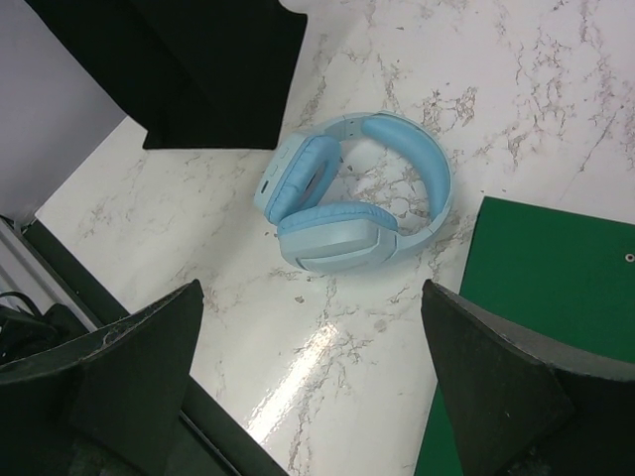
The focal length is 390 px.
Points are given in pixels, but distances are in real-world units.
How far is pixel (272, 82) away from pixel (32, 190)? It's about 16.5 inches.
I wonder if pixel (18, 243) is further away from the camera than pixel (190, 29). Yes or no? yes
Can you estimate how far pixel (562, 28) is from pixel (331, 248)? 17.0 inches
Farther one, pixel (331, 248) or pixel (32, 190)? That's pixel (32, 190).
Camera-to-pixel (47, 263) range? 21.5 inches.
